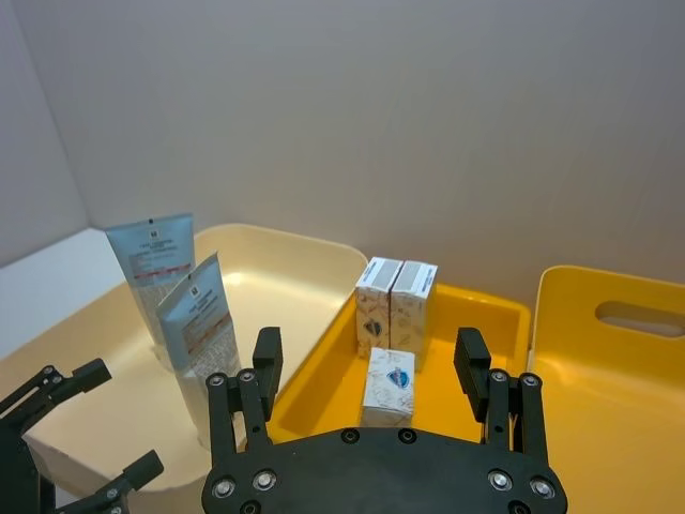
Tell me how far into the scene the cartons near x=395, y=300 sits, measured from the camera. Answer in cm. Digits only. 41.1
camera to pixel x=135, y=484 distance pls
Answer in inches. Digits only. 9.1
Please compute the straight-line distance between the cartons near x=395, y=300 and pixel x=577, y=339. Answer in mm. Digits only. 201
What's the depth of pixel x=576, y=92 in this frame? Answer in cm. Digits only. 35.2
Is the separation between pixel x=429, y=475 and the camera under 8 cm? nope
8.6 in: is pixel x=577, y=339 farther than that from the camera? yep
